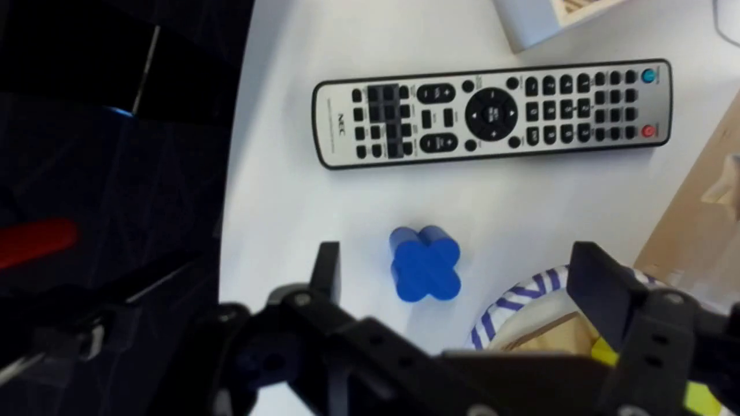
Input: What's the minimum gripper opening that fits around the remote (metres)?
Output: It measures about 0.049 metres.
Input: What does the remote measure lengthwise (metres)?
Output: 0.205 metres or so.
Input: What's the camera depth reading for the blue block at (425, 250) (metres)?
Output: About 0.230 metres.
Input: From the camera, how far is the remote (metres)?
Output: The camera is 0.239 metres from the remote.
